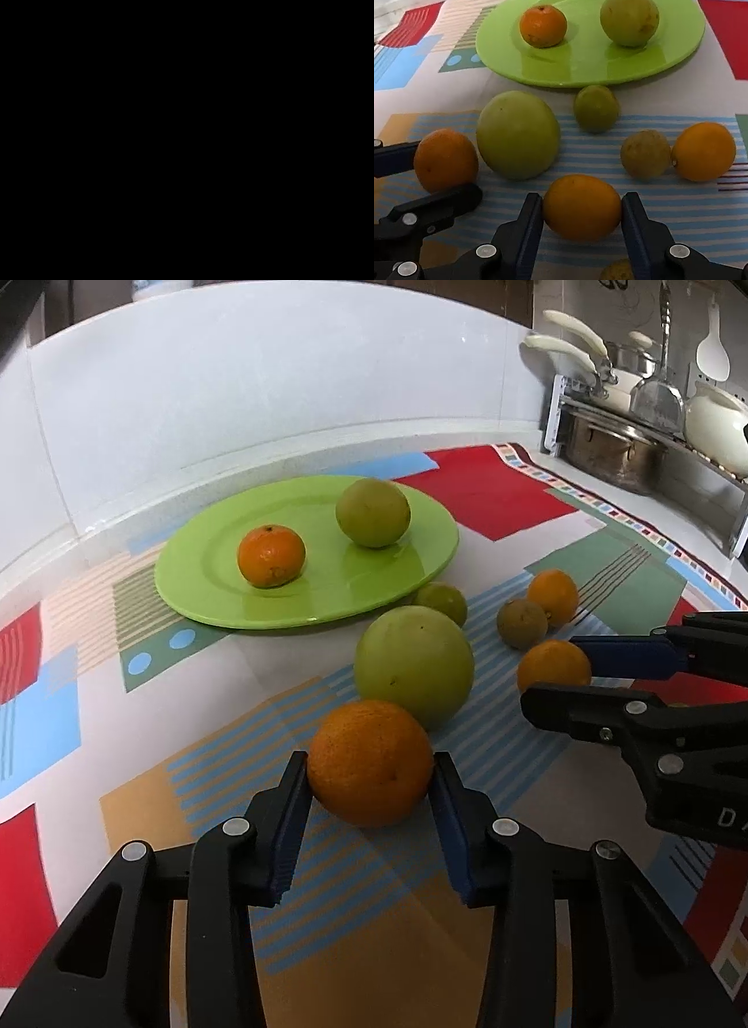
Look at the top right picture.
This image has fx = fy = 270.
### Not the length, the width: how wide is the small green fruit at column 595, row 108, in centimetres? Leave out the unit.
3

### Give me the range from the camera to the small green fruit at column 595, row 108. (Unit: centimetres) Leave out the unit.
16

### Which of the large orange at column 445, row 160 and the green plate at column 683, row 35 is the camera farther from?
green plate

